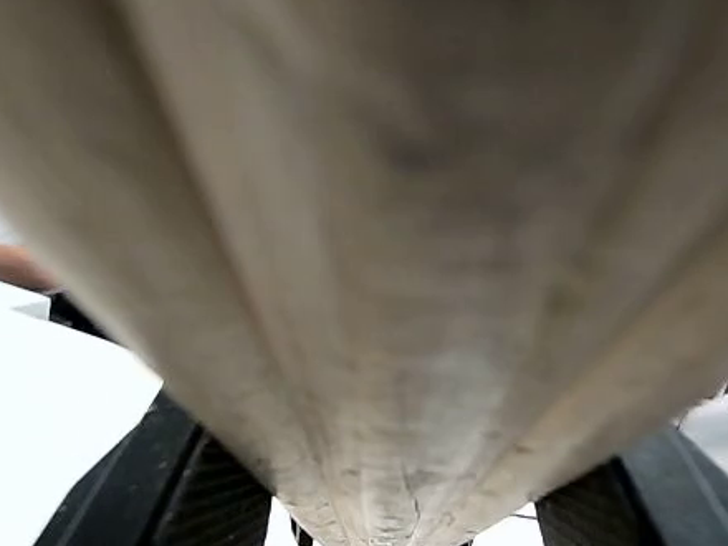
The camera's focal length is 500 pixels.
How far back from the lens is pixel column 386, row 477?

~6.9 cm.

please estimate depth for pixel column 427, row 267

~4.1 cm.

How far into the scene is pixel column 652, row 32, counting from the camera?

~3.2 cm.

How far away from the viewer does pixel column 368, row 442 sit?

~6.2 cm.

